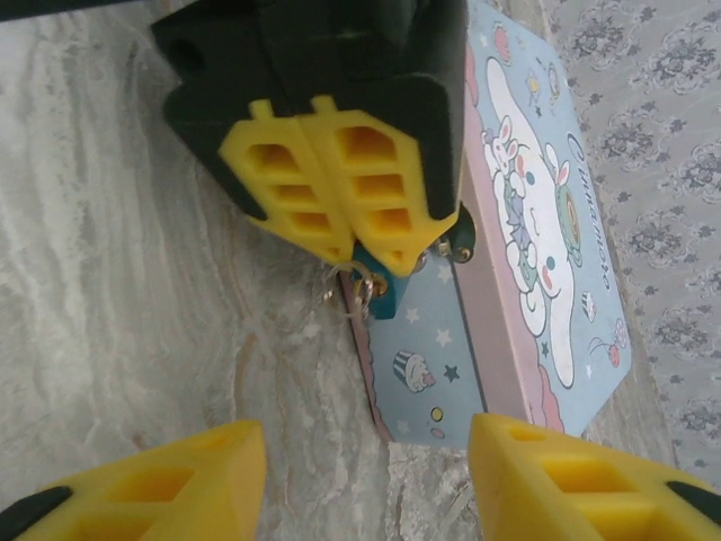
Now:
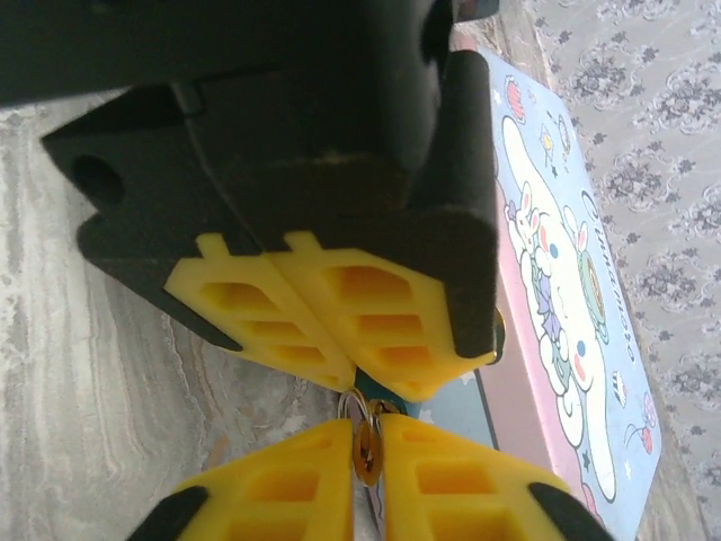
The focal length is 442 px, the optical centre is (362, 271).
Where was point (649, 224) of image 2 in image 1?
[640, 183]
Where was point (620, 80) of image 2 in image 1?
[617, 40]
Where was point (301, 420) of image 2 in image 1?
[317, 329]
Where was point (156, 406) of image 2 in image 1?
[197, 303]
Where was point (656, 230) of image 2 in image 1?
[646, 189]
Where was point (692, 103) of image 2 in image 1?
[686, 62]
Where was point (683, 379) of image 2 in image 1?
[665, 331]
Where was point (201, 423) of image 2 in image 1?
[234, 321]
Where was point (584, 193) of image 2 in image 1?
[570, 136]
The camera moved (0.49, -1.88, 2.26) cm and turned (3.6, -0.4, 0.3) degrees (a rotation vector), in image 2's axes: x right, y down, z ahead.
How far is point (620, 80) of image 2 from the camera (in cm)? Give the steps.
Match in image 1: (617, 40)
Lens distortion: small
With the camera's turn undone = (617, 40) rotated by (-3.6, 0.4, -0.3) degrees = (612, 72)
Parallax in x = 612 - 620 = -8 px, too small to triangulate
Depth by eye: about 45.2 cm
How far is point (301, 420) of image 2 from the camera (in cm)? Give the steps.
Match in image 1: (317, 329)
Lens distortion: small
With the camera's turn undone = (317, 329) rotated by (-3.6, 0.4, -0.3) degrees = (320, 358)
Parallax in y = 358 - 420 = -62 px
Pixels from centre = 358 - 271 = 87 px
Depth = (focal length * move down - pixels from centre * move ahead) / parallax = (442 * (-1.88) - 87 * 2.26) / (-62) = (-830.96 - 196.62) / (-62) = -1027.58 / (-62) = 16.6 cm
